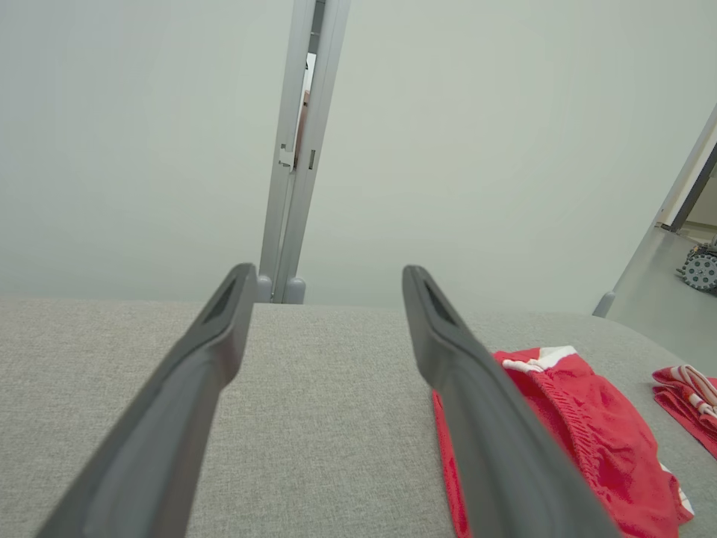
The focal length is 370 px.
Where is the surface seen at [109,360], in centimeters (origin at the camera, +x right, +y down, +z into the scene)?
(-20.5, 7.7, 27.9)

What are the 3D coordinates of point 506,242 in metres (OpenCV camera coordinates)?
(0.345, -0.064, 0.891)

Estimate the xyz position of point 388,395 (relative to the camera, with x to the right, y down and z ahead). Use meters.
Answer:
(0.026, 0.111, 0.326)

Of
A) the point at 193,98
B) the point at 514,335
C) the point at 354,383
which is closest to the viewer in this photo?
the point at 354,383

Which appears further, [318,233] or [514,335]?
[318,233]

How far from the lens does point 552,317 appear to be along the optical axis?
1.925ft

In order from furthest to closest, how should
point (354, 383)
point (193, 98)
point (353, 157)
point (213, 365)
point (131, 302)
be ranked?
point (353, 157) > point (193, 98) > point (131, 302) > point (354, 383) > point (213, 365)

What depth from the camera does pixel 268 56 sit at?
0.543 meters

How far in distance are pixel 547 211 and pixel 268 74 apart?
690 millimetres

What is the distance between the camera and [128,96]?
50.3 centimetres

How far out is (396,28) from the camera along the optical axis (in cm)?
58.6

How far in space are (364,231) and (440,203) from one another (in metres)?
0.169

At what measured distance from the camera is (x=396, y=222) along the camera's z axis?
76.4cm

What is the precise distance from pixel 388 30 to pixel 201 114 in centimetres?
33.4

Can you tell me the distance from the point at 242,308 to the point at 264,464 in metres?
0.197

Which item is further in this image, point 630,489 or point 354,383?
point 354,383

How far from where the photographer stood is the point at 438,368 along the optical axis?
0.083 meters

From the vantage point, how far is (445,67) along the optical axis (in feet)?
2.116

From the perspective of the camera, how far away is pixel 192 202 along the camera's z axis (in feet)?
1.997

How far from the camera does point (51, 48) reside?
1.447ft

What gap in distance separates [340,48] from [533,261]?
0.686 metres

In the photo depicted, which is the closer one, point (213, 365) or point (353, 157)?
point (213, 365)

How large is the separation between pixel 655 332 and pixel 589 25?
1500mm
